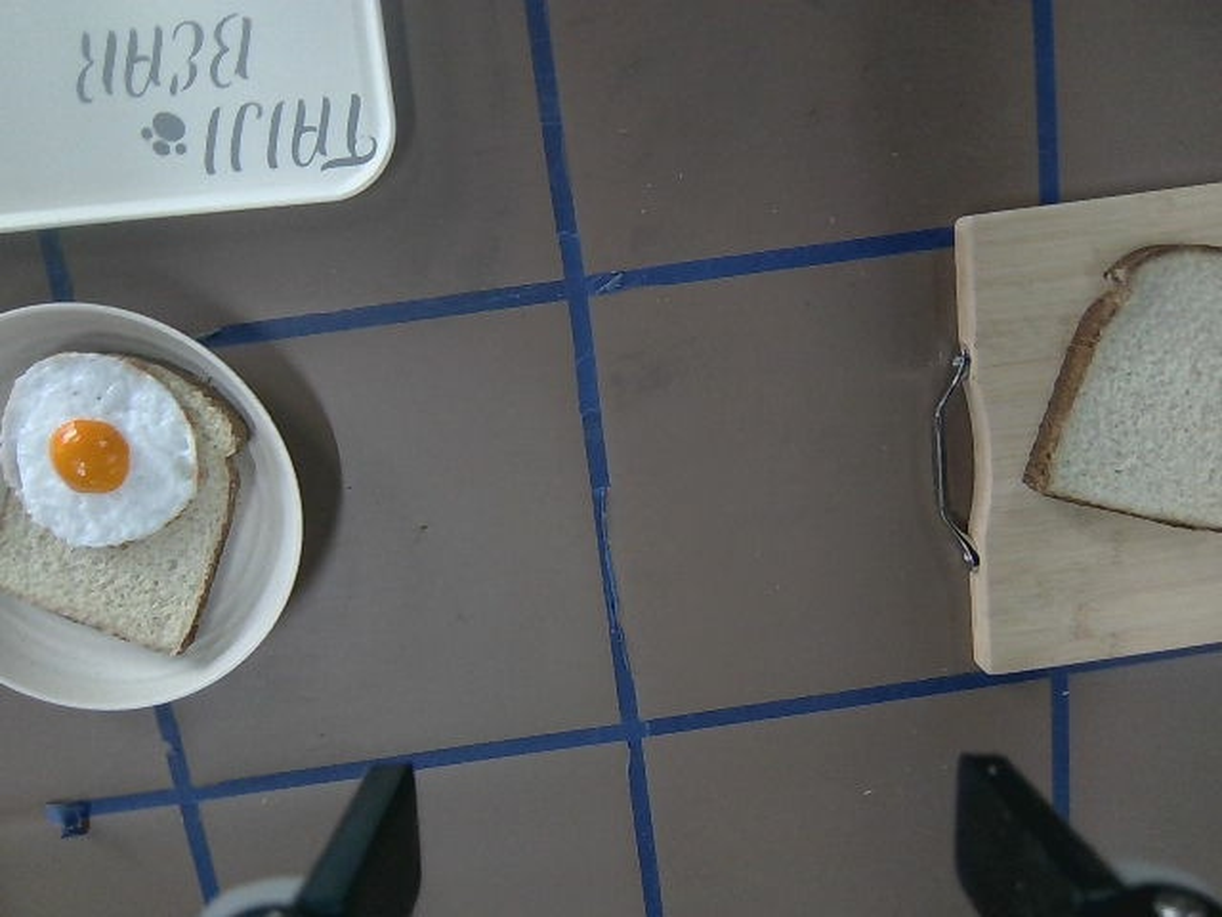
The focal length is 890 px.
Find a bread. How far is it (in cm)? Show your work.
Location: (1148, 392)
Edge pixels: (1122, 256), (1122, 512)
Size in pixels = 512 − 256 = 256 px
Real size ≈ 12.4 cm
Distance = focal length × real size ÷ size in pixels = 890 × 12.4 ÷ 256 = 43.1 cm
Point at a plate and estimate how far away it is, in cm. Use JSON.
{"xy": [279, 553], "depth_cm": 43.5}
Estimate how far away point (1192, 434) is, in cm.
43.4
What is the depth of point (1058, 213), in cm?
42.1
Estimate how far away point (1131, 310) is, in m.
0.420
